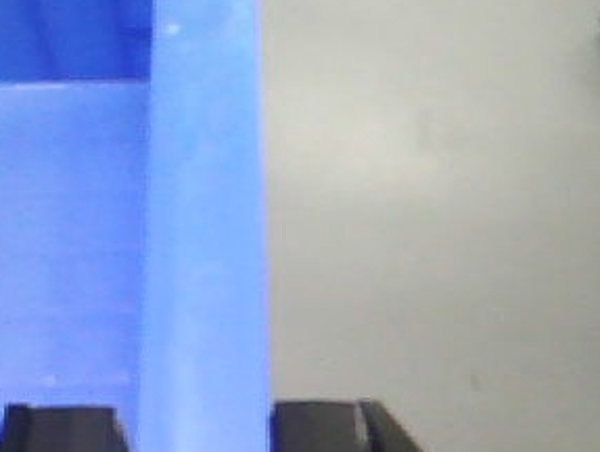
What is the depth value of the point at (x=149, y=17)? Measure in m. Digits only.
0.33
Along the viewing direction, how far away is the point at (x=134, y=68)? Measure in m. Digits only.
0.33
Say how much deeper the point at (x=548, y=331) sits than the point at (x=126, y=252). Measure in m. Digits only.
1.09
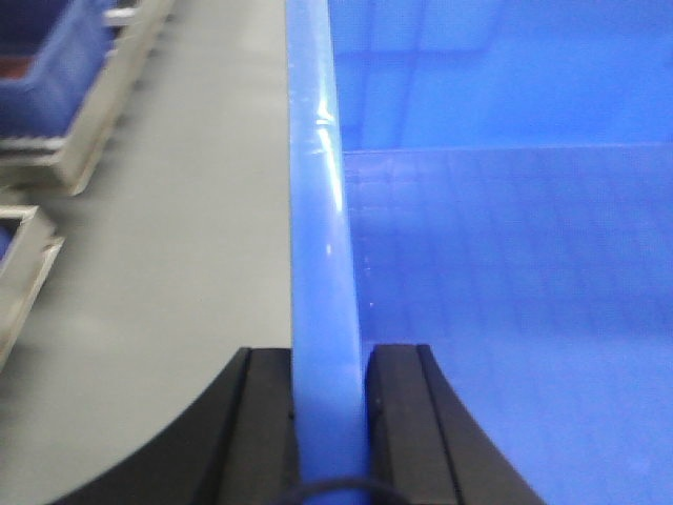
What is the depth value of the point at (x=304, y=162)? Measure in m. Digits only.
0.11
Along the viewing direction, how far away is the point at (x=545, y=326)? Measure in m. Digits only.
0.28
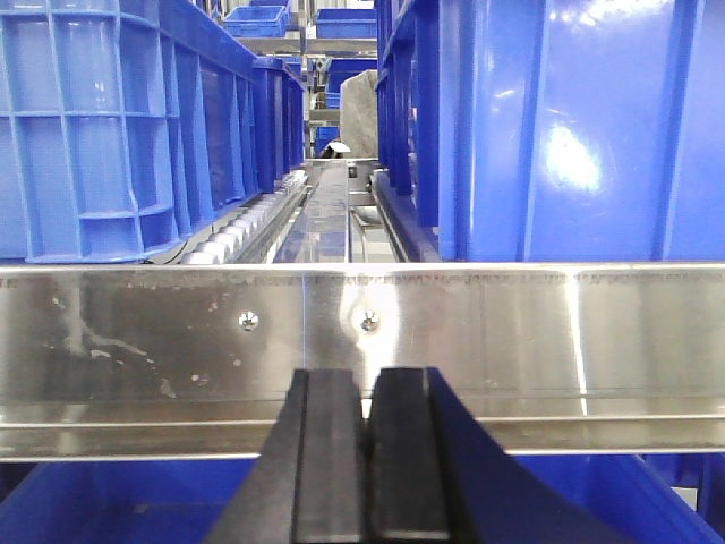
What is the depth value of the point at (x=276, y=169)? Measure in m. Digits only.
0.81
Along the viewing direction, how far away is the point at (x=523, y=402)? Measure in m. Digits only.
0.27
